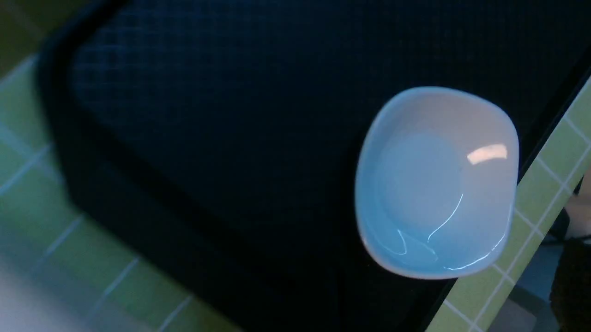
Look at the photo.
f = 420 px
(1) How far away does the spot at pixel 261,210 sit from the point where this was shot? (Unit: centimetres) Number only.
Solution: 27.1
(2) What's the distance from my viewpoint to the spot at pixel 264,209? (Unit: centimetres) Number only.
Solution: 27.2
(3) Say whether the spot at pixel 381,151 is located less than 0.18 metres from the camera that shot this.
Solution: no
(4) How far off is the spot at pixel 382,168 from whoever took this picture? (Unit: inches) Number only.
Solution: 11.6
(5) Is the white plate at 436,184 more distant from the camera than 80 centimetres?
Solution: no
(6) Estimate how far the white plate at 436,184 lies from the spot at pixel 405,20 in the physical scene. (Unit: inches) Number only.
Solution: 4.9
